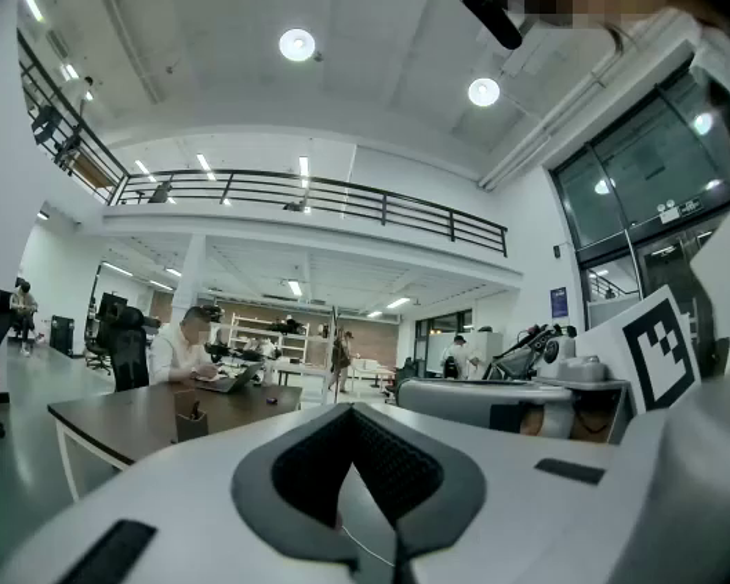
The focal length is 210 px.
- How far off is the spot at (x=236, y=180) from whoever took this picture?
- 2.9 m
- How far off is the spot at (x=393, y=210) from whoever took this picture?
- 3.4 m
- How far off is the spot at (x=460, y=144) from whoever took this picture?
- 4.0 m
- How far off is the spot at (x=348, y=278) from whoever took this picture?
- 4.5 m
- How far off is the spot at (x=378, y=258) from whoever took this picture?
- 3.0 m
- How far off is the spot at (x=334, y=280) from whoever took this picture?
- 4.7 m
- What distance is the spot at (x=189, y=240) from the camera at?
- 2.6 m
